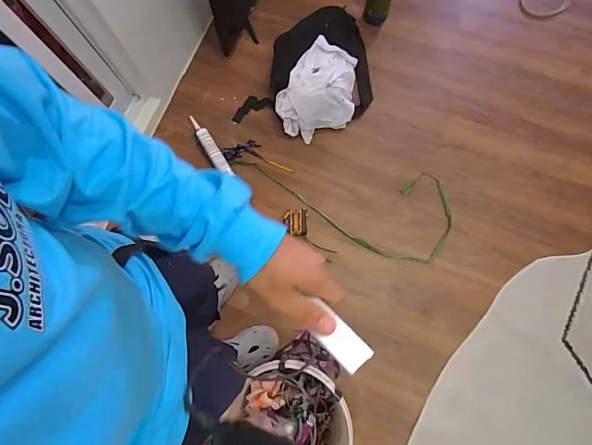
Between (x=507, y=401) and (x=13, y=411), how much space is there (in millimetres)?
1459

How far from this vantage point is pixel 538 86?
4.899 feet

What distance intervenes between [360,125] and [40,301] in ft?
4.393

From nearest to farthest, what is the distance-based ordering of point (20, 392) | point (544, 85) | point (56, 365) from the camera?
point (20, 392), point (56, 365), point (544, 85)

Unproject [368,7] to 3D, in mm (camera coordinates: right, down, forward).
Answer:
(281, -833, 1482)

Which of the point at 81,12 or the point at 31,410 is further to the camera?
the point at 81,12

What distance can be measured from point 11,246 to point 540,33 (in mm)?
1927

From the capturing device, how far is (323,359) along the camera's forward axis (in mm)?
1213

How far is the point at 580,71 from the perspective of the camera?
148.8 cm

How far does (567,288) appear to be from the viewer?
128.8cm

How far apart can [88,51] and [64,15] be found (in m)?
0.148

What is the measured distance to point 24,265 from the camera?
0.769 feet

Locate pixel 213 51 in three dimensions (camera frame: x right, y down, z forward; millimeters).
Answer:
(-328, -676, 1509)

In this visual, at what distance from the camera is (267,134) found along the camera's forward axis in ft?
4.726

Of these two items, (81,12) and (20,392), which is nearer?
(20,392)

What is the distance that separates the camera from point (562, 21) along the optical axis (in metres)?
1.561

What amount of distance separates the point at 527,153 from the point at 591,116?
10.70 inches

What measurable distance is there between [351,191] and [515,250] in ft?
1.925

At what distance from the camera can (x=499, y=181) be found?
4.657ft

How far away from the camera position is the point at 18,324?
0.217m

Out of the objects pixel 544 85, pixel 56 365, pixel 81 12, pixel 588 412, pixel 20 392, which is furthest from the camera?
pixel 544 85

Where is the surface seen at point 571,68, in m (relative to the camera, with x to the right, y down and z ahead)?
(1.063, -0.595, 1.496)

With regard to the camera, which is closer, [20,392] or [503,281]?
[20,392]
